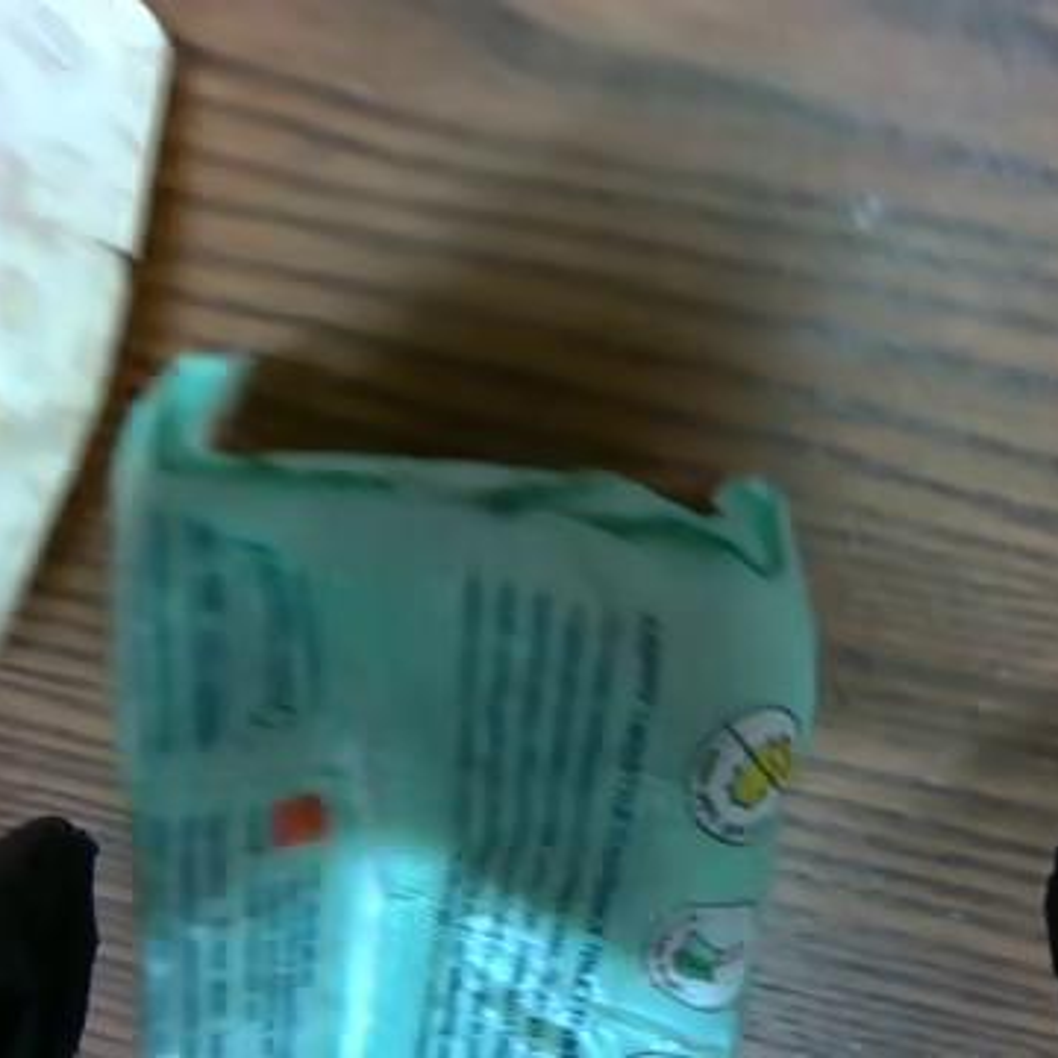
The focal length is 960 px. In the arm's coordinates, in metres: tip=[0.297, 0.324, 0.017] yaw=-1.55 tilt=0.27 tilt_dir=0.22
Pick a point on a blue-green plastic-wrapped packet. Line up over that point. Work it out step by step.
Blue-green plastic-wrapped packet: at (468, 662)
Where the gripper would land: (592, 873)
Gap right in the picture ≈ -0.010 m
Gap up in the picture ≈ 0.024 m
Picture right, in the arm's axes = (cos(yaw), sin(yaw)) = (cos(-1.55), sin(-1.55)) = (0.021, -1.000)
Picture up, in the arm's axes = (-sin(yaw), cos(yaw)) = (1.000, 0.021)
Move = gap right × picture right + gap up × picture up = -0.010 × (0.021, -1.000) + 0.024 × (1.000, 0.021) = (0.024, 0.011) m
Goal = tip + move = (0.297, 0.324) + (0.024, 0.011) = (0.321, 0.335) m
Distance to move = √(0.024² + 0.011²) = 0.026 m
Lined up already (within 0.02 m)? 0.026 ≥ 0.02, so no
